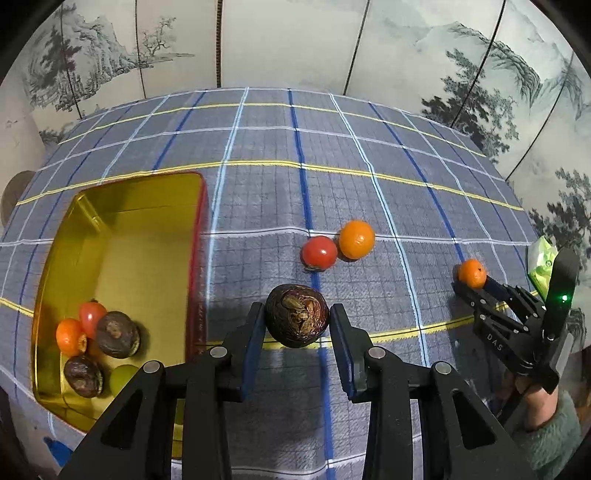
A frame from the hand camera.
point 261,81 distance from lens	0.674 metres
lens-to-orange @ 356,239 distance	0.200 metres
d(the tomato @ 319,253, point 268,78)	0.808 metres
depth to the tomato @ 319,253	0.191 metres
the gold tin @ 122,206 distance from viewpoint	0.205 metres
